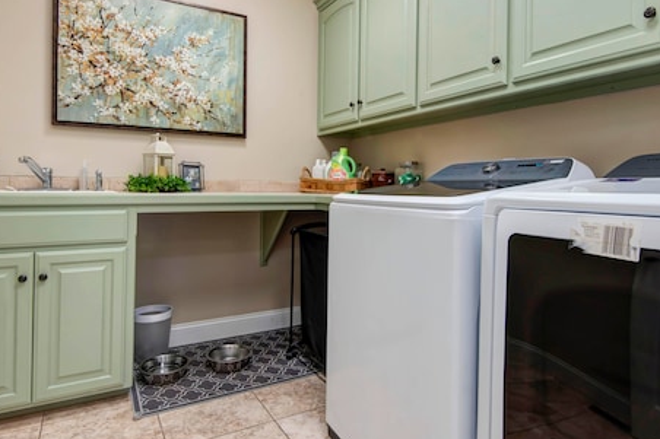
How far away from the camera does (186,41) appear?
7.89 feet

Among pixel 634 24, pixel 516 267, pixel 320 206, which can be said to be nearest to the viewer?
pixel 516 267

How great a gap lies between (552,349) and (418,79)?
1.46 meters

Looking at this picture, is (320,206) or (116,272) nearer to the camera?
(116,272)

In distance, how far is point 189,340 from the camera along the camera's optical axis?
8.61 ft

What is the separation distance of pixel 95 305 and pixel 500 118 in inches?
77.6

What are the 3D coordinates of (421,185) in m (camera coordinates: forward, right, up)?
(1.55, 0.34, 0.13)

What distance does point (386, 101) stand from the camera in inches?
86.8

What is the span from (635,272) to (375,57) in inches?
73.0

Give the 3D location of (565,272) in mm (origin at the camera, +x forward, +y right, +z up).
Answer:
(828, 460, -100)

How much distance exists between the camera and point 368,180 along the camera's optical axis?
8.38ft

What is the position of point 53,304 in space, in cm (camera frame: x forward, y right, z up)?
(175, -110, -33)

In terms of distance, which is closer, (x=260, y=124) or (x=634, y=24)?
(x=634, y=24)

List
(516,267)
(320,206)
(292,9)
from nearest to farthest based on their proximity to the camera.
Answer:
1. (516,267)
2. (320,206)
3. (292,9)

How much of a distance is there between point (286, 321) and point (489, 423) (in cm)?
209

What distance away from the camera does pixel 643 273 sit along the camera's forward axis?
70cm

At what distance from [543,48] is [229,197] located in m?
1.49

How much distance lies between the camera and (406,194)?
1.32 meters

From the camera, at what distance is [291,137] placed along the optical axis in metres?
2.83

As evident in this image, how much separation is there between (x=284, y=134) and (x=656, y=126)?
78.9 inches

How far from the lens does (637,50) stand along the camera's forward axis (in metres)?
1.20

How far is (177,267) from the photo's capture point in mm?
2570

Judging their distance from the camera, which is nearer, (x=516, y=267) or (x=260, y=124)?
(x=516, y=267)
